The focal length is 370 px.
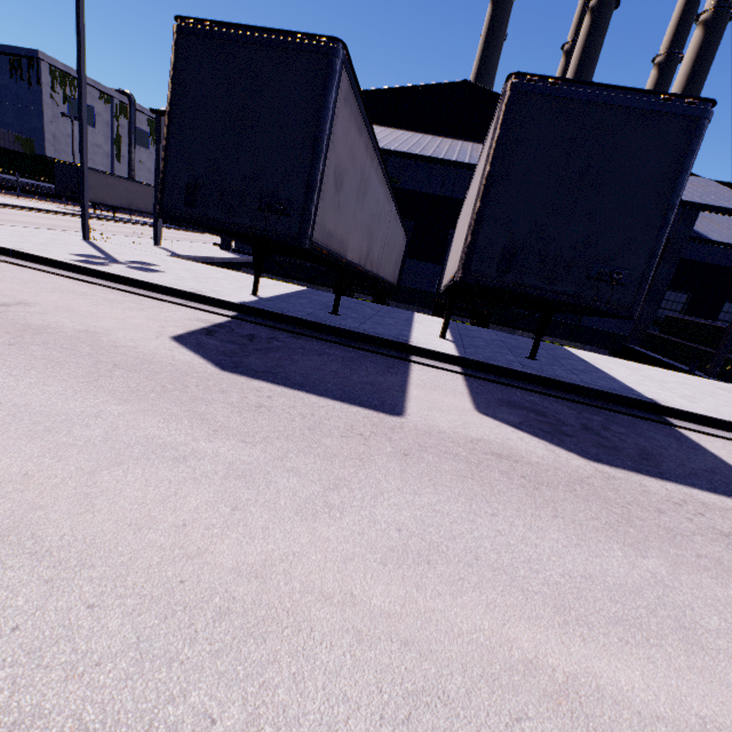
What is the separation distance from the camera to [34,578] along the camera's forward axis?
1.91 meters

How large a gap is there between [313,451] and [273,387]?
1573 mm

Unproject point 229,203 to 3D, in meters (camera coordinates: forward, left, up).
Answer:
(5.75, 2.15, 2.56)

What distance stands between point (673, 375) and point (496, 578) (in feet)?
38.8

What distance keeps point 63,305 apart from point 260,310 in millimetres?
3434

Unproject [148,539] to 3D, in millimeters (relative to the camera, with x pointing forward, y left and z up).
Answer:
(2271, 1352, -1075)

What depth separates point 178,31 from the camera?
542 centimetres

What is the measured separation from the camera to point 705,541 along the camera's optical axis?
3.46 meters

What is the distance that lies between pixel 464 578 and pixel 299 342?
17.9 feet

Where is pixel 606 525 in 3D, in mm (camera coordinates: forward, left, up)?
(3393, -2232, -1479)

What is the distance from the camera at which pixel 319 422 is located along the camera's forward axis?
13.7 ft

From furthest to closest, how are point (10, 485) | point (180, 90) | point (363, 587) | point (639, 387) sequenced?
point (639, 387) > point (180, 90) > point (10, 485) > point (363, 587)

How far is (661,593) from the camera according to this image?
271 cm

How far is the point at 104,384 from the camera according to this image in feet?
13.2

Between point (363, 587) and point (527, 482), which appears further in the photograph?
point (527, 482)

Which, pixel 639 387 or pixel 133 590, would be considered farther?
pixel 639 387

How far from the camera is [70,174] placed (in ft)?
100

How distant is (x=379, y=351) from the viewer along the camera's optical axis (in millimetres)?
7520

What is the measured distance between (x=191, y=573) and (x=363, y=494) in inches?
55.2

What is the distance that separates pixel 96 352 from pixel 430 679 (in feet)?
16.9

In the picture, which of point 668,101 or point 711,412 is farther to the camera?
point 711,412

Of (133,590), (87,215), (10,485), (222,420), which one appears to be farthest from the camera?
(87,215)

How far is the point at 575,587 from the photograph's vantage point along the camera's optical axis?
2.60 metres
